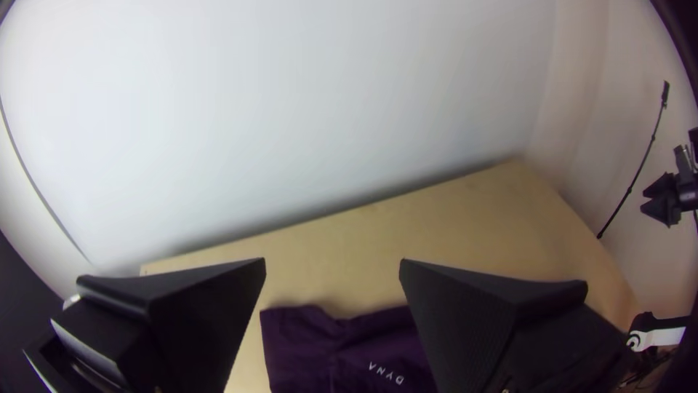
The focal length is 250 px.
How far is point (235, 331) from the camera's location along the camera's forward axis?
77mm

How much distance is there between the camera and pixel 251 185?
1.936 ft

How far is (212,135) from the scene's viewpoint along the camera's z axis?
1.565 ft

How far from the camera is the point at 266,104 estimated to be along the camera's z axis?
1.550 feet

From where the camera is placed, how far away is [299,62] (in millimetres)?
434

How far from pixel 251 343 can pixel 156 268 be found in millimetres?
323

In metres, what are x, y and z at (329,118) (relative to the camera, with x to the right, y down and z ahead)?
(-0.005, -0.185, 0.536)

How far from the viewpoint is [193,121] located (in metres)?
0.443

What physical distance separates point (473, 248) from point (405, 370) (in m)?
0.306

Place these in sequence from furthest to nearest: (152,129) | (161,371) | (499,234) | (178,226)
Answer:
(178,226) → (499,234) → (152,129) → (161,371)

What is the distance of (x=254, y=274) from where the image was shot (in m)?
0.096

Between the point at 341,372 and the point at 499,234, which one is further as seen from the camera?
the point at 499,234

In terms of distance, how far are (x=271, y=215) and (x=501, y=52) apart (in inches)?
33.11

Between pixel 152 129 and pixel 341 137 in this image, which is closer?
pixel 152 129

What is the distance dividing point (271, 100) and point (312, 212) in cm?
34.0

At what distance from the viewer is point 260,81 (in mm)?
437

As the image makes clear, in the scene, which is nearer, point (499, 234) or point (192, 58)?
point (192, 58)

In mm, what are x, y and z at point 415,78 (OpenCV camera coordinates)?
(202, -293, 525)

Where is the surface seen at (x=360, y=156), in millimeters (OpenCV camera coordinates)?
(76, -114, 633)

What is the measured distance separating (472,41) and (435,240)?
1.741 ft

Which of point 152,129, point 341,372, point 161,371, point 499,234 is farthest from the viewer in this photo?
point 499,234

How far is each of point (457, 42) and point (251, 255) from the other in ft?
2.341

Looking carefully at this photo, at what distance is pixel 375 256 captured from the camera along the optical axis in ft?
1.627
